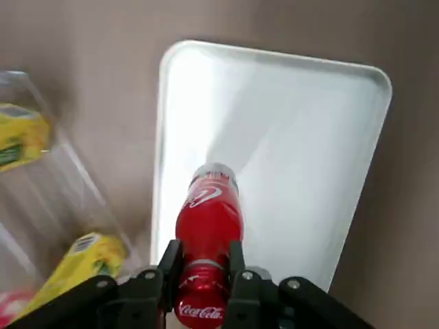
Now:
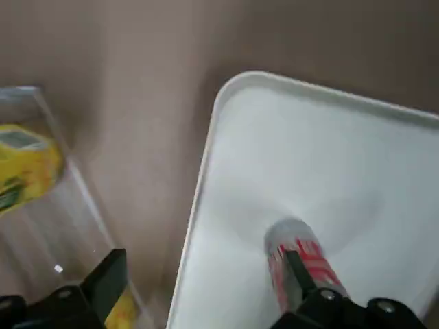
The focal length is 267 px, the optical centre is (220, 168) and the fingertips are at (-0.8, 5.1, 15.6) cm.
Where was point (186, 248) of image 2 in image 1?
[156, 194]
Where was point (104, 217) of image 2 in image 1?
[91, 175]
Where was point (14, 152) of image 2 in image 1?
[11, 119]
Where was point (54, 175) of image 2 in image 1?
[46, 140]
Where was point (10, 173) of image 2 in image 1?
[10, 133]
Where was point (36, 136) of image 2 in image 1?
[27, 110]
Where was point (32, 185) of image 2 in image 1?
[30, 145]
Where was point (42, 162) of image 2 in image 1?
[35, 127]
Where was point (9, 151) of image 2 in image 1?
[8, 118]
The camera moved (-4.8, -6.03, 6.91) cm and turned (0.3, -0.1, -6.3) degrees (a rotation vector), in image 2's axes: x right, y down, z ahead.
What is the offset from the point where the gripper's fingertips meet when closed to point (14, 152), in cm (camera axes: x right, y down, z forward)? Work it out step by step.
In image 1: (11, 119)
Lens distortion: small
With the camera's turn undone = (11, 119) rotated by (-0.3, 0.1, 6.3) degrees = (19, 98)
Parallax in y = 98 − 152 = -54 px
Pixels from centre = 98 − 168 = -70 px
Depth = (focal length × move down − pixels from centre × move ahead) / parallax = (267 × (-6.03) − (-70) × 6.91) / (-54) = (-1610.01 − (-483.7)) / (-54) = -1126.31 / (-54) = 20.9 cm
Right of the camera ≈ -16.4 cm
Down from the camera ≈ -1.3 cm
Offset = (right, down, depth) − fingertips = (-16.4, -1.3, 20.9) − (-0.8, 5.1, 15.6) = (-15.6, -6.4, 5.3) cm
Between the fingers? no
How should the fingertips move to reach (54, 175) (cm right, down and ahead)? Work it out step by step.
In image 1: (46, 140)
Lens distortion: small
With the camera's turn undone = (46, 140) rotated by (-0.3, 0.1, 6.3) degrees = (51, 123)
Parallax in y = 123 − 175 = -52 px
Pixels from centre = 123 − 168 = -45 px
Depth = (focal length × move down − pixels from centre × move ahead) / parallax = (267 × (-6.03) − (-45) × 6.91) / (-52) = (-1610.01 − (-310.95)) / (-52) = -1299.06 / (-52) = 25.0 cm
Right of the camera ≈ -15.7 cm
Down from the camera ≈ 0.7 cm
Offset = (right, down, depth) − fingertips = (-15.7, 0.7, 25.0) − (-0.8, 5.1, 15.6) = (-14.9, -4.4, 9.4) cm
Between the fingers? no
